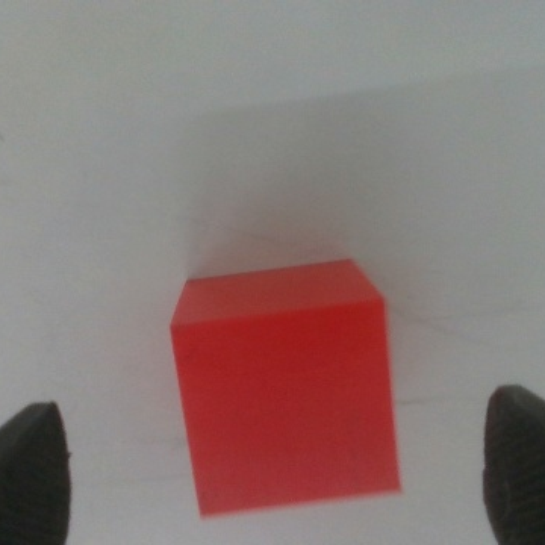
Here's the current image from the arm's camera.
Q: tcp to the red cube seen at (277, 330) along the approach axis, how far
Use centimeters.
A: About 2.1 centimeters along the axis.
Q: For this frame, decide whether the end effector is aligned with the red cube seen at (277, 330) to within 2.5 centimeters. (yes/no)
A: yes
